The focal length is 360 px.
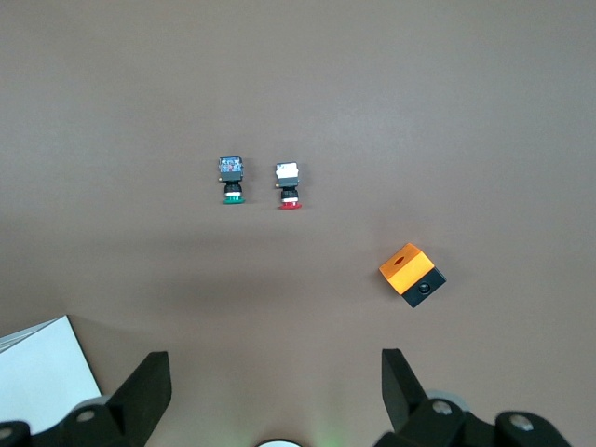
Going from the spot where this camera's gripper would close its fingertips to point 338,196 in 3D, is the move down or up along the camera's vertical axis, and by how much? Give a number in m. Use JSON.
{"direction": "up", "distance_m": 0.110}

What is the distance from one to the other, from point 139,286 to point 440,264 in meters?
0.550

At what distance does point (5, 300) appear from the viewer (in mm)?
671

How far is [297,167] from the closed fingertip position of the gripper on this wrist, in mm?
487

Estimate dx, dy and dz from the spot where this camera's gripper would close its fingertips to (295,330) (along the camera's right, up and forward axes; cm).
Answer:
(0.3, -13.5, 50.5)

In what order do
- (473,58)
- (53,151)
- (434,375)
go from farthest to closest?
(434,375) > (53,151) > (473,58)

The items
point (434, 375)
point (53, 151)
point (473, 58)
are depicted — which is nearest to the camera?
point (473, 58)

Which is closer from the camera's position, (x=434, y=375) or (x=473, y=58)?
(x=473, y=58)

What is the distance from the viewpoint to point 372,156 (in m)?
0.618

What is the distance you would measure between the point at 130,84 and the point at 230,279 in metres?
0.379

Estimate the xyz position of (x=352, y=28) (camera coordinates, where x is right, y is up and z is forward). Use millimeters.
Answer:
(86, 322, 586)

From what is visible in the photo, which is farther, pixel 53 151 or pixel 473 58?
pixel 53 151

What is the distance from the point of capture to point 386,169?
621 millimetres

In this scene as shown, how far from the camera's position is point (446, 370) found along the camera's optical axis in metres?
0.674

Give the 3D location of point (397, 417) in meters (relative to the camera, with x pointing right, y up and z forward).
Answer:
(0.037, -0.073, 0.135)

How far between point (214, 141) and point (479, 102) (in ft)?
1.483

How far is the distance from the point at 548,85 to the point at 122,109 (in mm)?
719

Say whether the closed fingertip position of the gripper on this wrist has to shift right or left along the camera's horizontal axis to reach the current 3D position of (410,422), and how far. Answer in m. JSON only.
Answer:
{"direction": "right", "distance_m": 0.044}

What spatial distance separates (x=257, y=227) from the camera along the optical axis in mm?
642

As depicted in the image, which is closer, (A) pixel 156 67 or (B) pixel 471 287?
(A) pixel 156 67

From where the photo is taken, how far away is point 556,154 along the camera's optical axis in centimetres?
60.9

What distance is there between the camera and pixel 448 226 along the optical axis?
63.3 centimetres

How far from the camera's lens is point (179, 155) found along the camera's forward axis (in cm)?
62.6

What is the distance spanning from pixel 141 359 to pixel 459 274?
616 millimetres

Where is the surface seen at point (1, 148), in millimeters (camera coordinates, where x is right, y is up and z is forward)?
(-527, 135, 630)

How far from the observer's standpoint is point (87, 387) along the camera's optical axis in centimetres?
66.2

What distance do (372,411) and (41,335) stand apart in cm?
60.5
